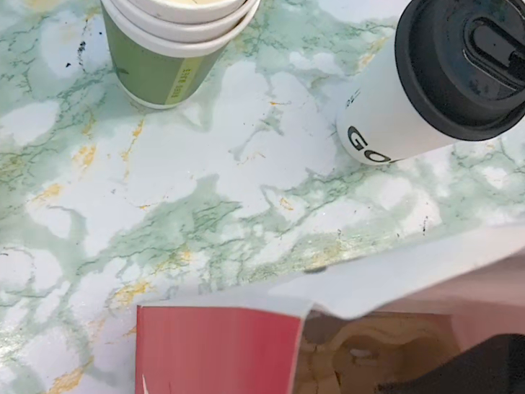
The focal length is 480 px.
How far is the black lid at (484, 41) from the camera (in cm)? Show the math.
Actual size: about 8.2 cm
Edges: (416, 109), (523, 3)
Size in pixels = sqrt((523 - 416)^2 + (109 - 3)^2) = 151 px
Depth = focal length * actual size / size in pixels = 480 * 8.2 / 151 = 26.1 cm
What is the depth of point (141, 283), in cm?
33.6
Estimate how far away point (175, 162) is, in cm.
34.7
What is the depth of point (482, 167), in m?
0.40
